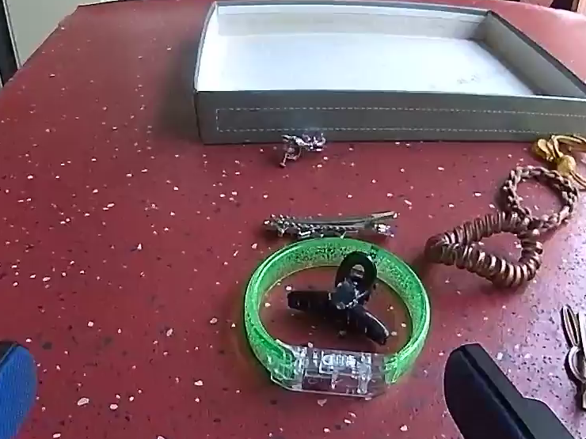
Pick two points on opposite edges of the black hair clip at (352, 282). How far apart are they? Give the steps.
Real span: about 3.1 cm
Edges: (334, 324), (365, 253)
Span in the image = sqrt((365 - 334)^2 + (324 - 253)^2) = 77 px
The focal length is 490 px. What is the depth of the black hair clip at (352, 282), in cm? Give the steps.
Distance = focal length * real span / span in the image = 490 * 3.1 / 77 = 19.7 cm
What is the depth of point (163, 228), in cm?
24.7
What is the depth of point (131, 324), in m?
0.200
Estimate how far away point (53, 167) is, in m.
0.301
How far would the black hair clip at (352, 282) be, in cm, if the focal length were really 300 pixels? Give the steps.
Distance = focal length * real span / span in the image = 300 * 3.1 / 77 = 12.1 cm
